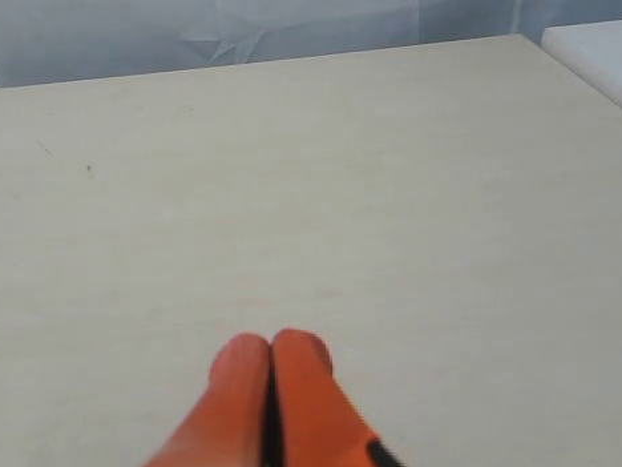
(1) How far would I have to move to get from the spot at pixel (152, 353) to the spot at pixel (106, 407) in a straight line (cm)?
Solution: My estimate is 3.8 centimetres.
(2) distance the spot at pixel (103, 429) and the spot at pixel (456, 65)
Answer in cm.
Solution: Around 48.3 centimetres.
(3) What's the difference between how far the spot at pixel (508, 133) is and how far the spot at pixel (106, 407) is from the camera (cm)?
Solution: 21.4 centimetres.
